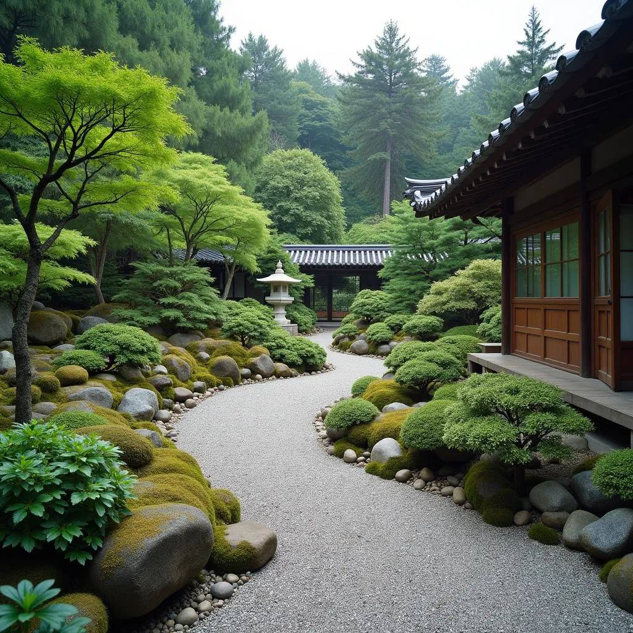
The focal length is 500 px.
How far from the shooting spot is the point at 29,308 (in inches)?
187

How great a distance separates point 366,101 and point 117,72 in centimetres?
2848

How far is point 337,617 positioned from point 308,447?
3483 mm

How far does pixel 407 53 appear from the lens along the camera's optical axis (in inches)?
1198

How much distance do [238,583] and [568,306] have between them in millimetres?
4758

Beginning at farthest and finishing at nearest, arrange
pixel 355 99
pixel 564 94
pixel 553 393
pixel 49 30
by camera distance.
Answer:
pixel 355 99 → pixel 49 30 → pixel 553 393 → pixel 564 94

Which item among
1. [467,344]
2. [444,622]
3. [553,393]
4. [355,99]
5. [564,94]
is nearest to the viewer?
[444,622]

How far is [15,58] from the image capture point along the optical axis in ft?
37.0

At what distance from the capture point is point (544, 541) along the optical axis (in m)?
3.54

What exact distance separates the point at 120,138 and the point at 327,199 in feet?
70.4

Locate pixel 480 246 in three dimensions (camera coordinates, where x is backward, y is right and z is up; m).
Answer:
(-14.11, 4.67, 1.98)

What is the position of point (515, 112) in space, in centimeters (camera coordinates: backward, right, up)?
(-389, 157, 160)

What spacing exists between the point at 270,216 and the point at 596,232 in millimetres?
22577

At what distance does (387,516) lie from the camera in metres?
4.18

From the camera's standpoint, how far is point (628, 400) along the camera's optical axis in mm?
4188

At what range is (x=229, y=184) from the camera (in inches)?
520

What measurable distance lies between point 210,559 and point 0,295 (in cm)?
801

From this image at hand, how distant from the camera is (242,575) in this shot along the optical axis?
326cm

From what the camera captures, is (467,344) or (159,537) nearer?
(159,537)

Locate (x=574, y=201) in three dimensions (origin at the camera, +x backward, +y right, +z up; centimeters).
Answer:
(-558, 291, 129)

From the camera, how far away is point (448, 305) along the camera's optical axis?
474 inches

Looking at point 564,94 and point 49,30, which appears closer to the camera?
point 564,94

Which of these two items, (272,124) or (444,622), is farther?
(272,124)
